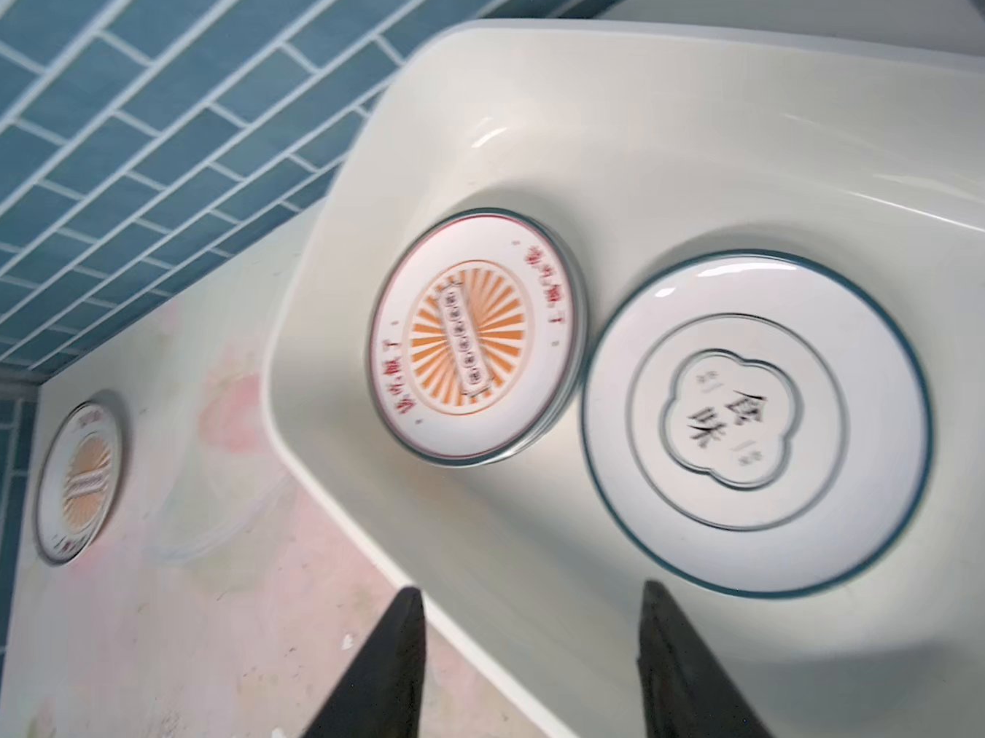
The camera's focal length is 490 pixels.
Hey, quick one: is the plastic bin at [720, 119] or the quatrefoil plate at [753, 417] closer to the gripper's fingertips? the quatrefoil plate
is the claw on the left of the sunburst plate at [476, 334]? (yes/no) no
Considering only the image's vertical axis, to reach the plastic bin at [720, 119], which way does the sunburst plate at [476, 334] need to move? up
